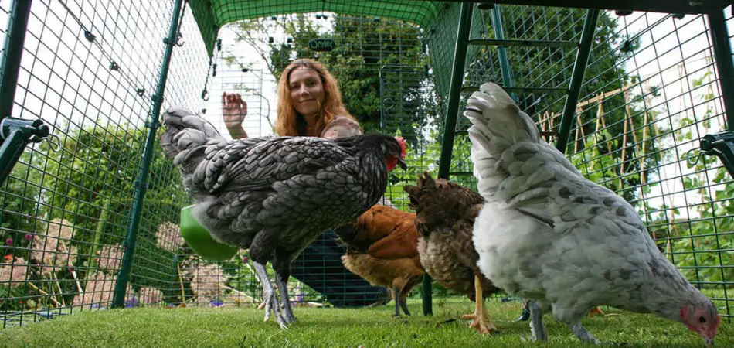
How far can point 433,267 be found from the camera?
2.83 metres

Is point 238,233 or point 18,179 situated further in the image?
point 238,233

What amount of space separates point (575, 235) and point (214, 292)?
495 cm

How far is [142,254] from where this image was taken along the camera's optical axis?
4.15 metres

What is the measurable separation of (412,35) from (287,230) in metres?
3.81

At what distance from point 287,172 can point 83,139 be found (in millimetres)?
2774

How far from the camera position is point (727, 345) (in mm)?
1657

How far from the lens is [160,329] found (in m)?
2.08

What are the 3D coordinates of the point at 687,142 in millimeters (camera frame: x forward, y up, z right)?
(2068, 146, 1491)

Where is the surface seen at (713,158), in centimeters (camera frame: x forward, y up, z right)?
(324, 12, 253)

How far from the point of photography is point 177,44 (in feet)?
13.2

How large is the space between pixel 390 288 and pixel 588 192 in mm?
2403

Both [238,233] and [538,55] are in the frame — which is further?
[538,55]

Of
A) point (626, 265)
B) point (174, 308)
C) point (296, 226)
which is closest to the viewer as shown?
point (626, 265)

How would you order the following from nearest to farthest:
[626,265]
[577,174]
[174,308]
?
1. [626,265]
2. [577,174]
3. [174,308]

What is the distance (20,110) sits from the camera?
76.4 inches

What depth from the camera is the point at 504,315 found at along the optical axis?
3283 millimetres

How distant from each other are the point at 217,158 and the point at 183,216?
936 millimetres

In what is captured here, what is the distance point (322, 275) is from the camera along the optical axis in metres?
4.81

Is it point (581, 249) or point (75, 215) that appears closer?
point (581, 249)

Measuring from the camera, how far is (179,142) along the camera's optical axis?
3.01 metres

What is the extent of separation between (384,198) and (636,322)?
2.41m

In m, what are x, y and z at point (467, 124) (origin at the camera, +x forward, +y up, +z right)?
(4.55, 0.51, 1.03)
